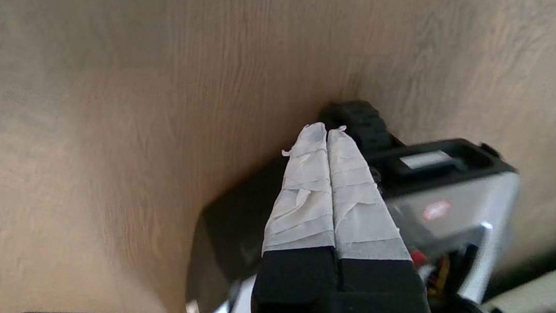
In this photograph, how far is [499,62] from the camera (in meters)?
0.688

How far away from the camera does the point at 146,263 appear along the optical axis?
0.584 meters

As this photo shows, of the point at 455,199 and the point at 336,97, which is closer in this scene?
the point at 455,199

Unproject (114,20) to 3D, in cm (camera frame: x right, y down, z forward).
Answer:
(-18.4, -15.3, 37.6)

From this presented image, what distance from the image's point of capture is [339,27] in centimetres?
49.4

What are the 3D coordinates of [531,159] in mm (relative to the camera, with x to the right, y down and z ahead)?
(797, 10, 998)

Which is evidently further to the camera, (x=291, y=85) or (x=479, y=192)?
(x=291, y=85)

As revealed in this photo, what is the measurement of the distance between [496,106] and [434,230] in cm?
54.9

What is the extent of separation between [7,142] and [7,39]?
0.393ft

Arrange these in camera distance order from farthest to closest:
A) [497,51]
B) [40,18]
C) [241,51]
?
[497,51] > [241,51] > [40,18]

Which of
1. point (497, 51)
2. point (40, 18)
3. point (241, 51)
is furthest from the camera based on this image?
point (497, 51)

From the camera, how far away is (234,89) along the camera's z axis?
47.8cm

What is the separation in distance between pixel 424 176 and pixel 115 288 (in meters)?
0.537

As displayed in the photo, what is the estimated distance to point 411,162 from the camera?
1.326 feet

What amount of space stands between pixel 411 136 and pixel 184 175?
469 mm

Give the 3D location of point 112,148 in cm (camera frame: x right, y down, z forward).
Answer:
(-22.1, -1.0, 45.0)

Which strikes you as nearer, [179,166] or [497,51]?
[179,166]

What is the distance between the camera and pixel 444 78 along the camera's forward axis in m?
0.645

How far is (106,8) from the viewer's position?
368 mm

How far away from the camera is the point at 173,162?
498 mm

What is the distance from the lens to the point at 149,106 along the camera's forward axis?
0.442 metres

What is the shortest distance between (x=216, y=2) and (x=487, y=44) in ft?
1.820

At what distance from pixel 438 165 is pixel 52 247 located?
54.4cm
